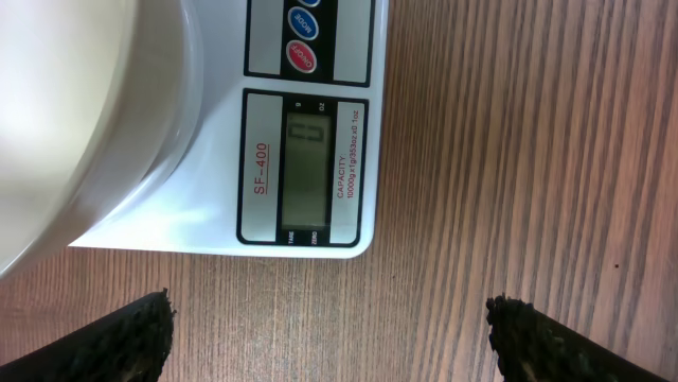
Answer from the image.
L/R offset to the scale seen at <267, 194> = 0.03 m left
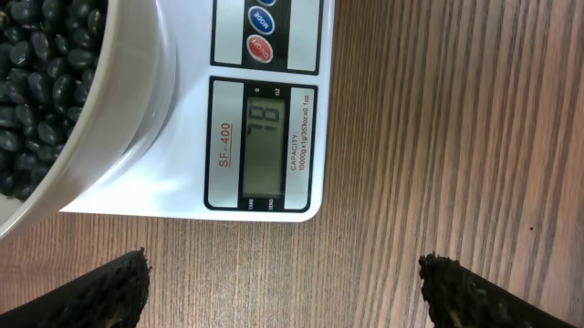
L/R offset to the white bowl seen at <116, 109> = 0.05 m left
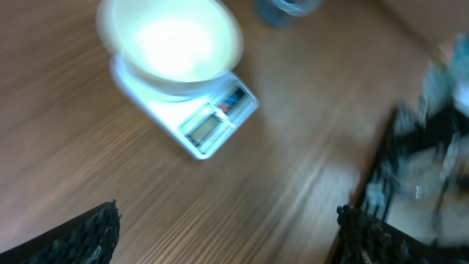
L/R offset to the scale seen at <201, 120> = 0.05 m left
